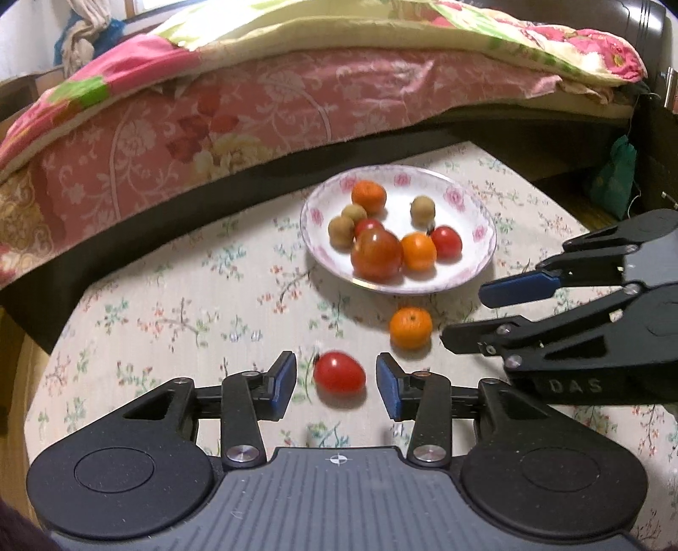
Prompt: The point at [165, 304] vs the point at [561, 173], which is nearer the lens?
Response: The point at [165, 304] is closer to the camera.

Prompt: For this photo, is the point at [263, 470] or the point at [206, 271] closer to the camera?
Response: Closer: the point at [263, 470]

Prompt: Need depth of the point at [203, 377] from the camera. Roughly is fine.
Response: 9 in or so.

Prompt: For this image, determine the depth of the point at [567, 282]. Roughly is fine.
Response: That's 6 in.

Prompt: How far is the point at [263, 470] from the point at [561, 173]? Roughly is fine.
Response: Around 38 in, point to point.

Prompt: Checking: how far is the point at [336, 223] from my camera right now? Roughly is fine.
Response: I'd estimate 11 in.

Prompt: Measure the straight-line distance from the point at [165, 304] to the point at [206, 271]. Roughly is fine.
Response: Looks like 2 in.

